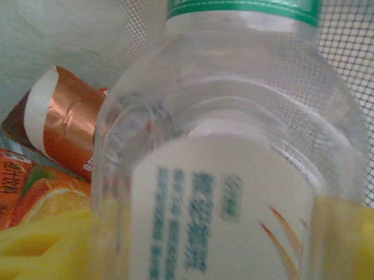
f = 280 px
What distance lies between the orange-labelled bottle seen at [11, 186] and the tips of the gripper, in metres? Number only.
0.107

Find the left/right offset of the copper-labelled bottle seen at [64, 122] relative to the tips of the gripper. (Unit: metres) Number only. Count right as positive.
-0.094

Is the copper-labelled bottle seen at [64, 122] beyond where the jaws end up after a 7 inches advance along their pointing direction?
No

